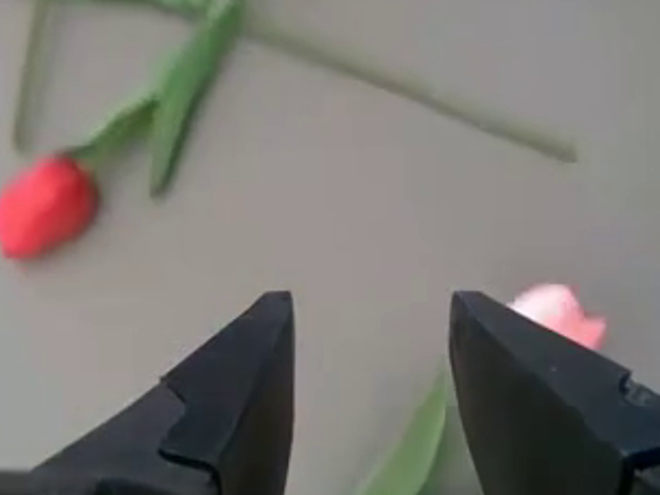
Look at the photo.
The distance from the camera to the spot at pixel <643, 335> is 0.28 meters.
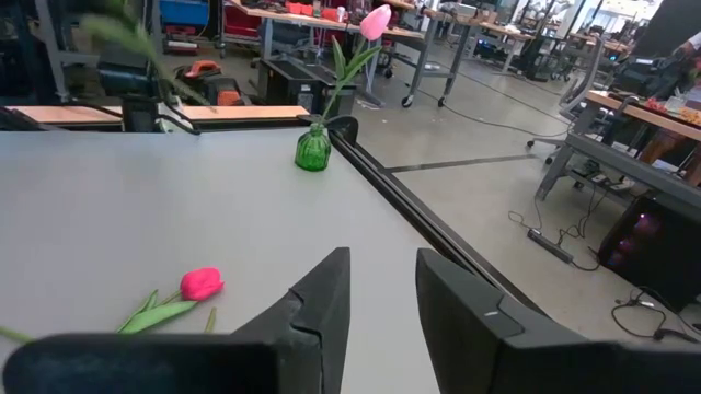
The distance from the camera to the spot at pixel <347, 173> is 0.69 meters.
